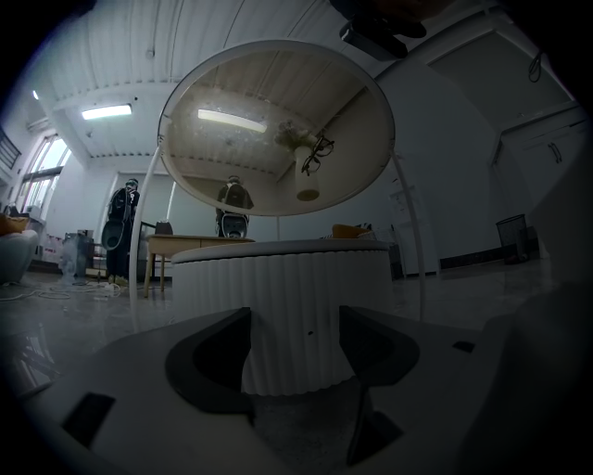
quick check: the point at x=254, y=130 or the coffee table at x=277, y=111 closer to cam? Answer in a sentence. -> That's the coffee table at x=277, y=111.
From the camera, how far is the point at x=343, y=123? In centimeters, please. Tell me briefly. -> 22.2 cm, roughly.
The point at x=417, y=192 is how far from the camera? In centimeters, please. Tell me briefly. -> 96.0 cm.
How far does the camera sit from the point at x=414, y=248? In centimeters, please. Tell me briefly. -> Maybe 97.2 cm.
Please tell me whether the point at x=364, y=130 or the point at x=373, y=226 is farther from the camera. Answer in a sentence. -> The point at x=373, y=226 sits farther back.
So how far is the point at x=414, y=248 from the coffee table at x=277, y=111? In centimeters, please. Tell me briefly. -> Approximately 130.2 cm.
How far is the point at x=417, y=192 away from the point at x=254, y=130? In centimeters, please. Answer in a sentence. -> They're about 133.0 cm apart.
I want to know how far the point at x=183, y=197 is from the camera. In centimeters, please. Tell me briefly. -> Somewhere near 270.6 cm.
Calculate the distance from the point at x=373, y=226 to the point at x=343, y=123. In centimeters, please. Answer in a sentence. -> It's about 162.8 cm.
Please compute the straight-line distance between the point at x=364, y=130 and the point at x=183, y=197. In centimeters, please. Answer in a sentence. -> My estimate is 380.4 cm.
